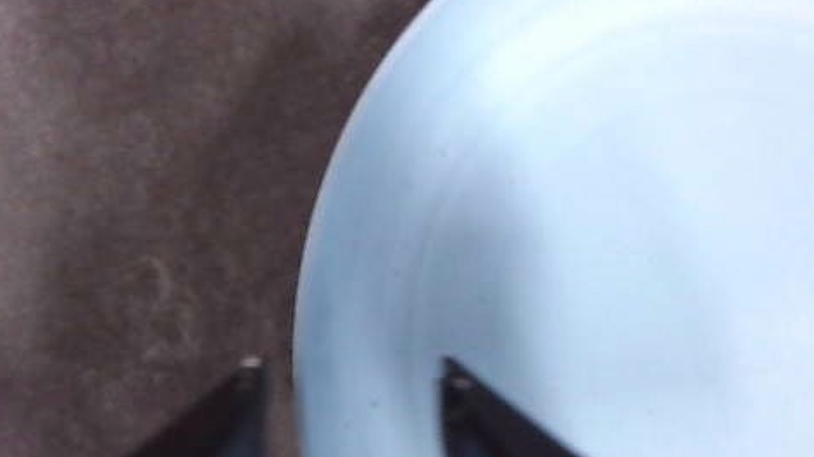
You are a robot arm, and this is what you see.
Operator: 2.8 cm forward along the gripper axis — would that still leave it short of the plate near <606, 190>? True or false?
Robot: True.
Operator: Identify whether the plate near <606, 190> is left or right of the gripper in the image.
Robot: The lateral correction needed for the plate near <606, 190> is to the right.
